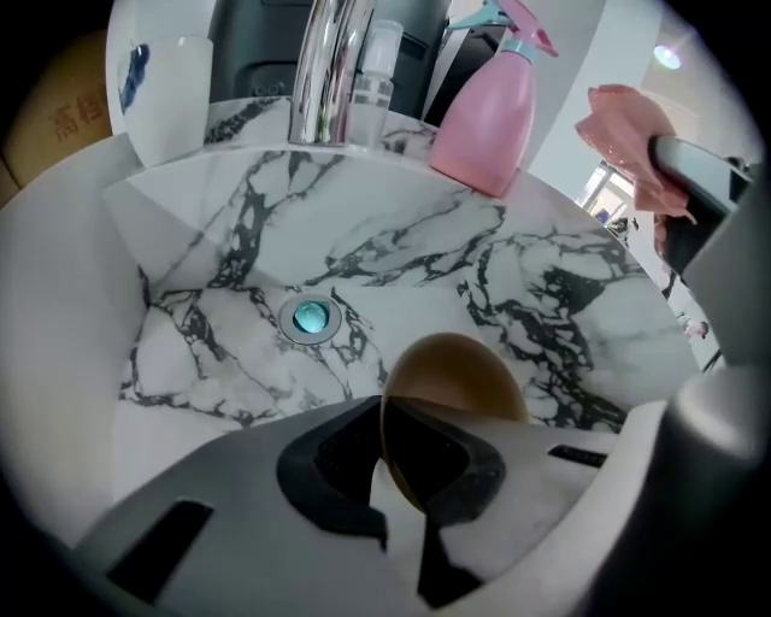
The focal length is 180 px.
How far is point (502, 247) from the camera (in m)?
0.173
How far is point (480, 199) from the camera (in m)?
0.144
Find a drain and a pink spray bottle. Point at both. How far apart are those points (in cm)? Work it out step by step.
Drain: at (311, 318), depth: about 16.9 cm
Pink spray bottle: at (483, 159), depth: about 11.8 cm
Difference in the image plane: about 20.6 cm
Depth difference = 16.9 - 11.8 = 5.1 cm
Straight-line distance = sqrt(difference in the image plane^2 + depth difference^2) = sqrt(20.6^2 + 5.1^2) = 21.2 cm
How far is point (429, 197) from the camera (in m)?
0.137
